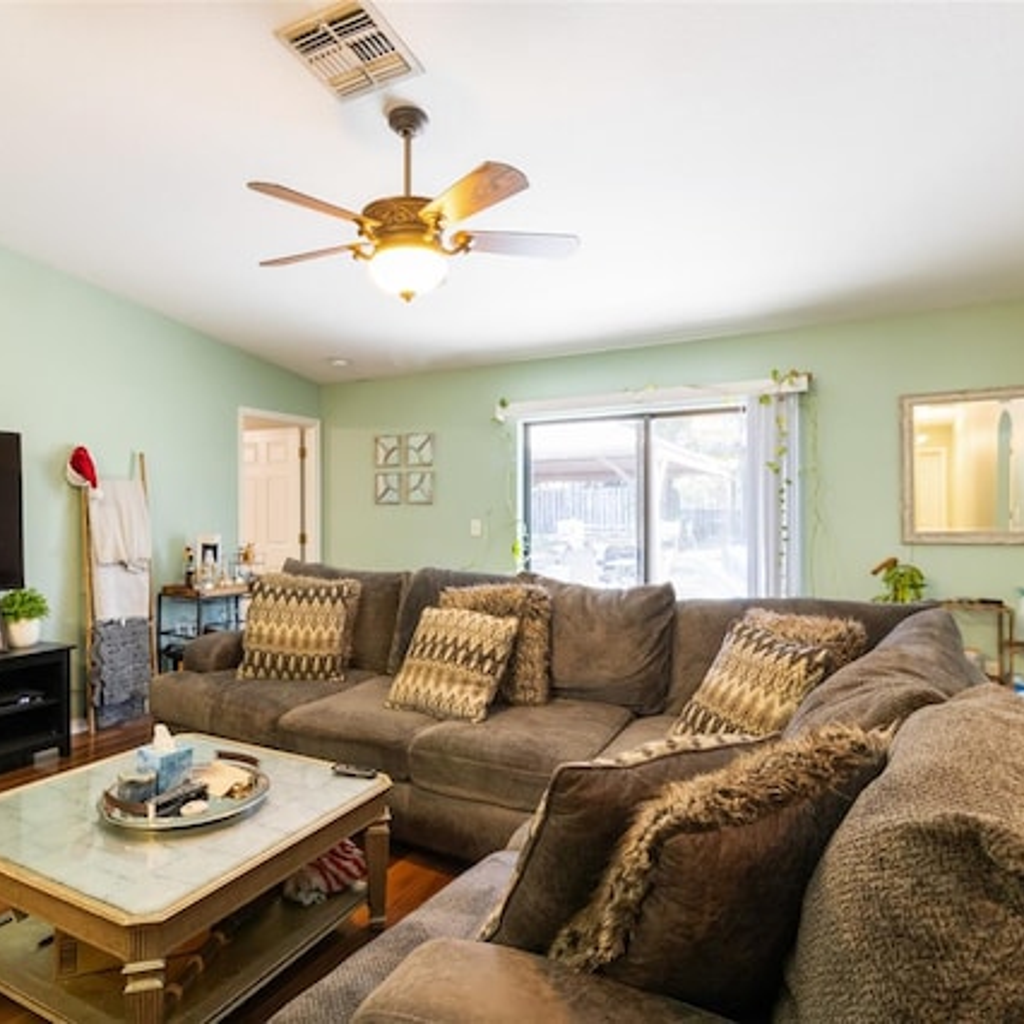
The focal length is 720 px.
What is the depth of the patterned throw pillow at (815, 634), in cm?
227.3
